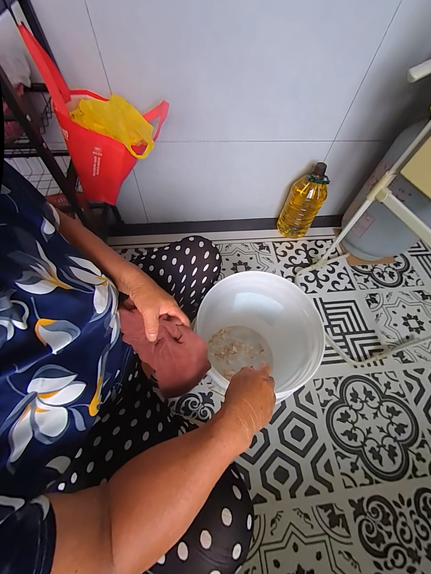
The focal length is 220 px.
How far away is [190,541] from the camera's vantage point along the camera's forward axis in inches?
10.25

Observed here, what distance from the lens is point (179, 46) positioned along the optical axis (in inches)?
26.77

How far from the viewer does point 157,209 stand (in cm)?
109.9

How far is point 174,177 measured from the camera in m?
0.979

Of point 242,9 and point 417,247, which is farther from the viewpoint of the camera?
point 417,247

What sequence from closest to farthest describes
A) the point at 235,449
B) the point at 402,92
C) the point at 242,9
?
the point at 235,449 < the point at 242,9 < the point at 402,92

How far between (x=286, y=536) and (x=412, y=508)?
37.8cm

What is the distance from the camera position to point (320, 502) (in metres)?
0.644

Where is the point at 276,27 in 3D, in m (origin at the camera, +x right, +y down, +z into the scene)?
(0.161, -0.694, 0.596)

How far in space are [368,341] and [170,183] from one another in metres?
1.064

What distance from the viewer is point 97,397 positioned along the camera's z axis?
306mm

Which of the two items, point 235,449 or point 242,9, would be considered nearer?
point 235,449

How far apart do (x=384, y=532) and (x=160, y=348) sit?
2.744 feet

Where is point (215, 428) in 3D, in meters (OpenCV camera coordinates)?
(0.001, 0.183, 0.289)

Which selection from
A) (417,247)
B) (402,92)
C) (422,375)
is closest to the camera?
(402,92)

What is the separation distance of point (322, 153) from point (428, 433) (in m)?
1.084

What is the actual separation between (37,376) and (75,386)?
5.1 centimetres

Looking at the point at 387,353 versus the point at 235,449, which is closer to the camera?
the point at 235,449

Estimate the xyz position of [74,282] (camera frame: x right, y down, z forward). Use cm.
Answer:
(-18.3, -0.6, 28.9)

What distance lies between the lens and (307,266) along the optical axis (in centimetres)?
105.0

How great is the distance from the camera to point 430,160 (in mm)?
609

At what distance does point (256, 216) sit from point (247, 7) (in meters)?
0.723

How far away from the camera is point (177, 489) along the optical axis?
0.249 metres
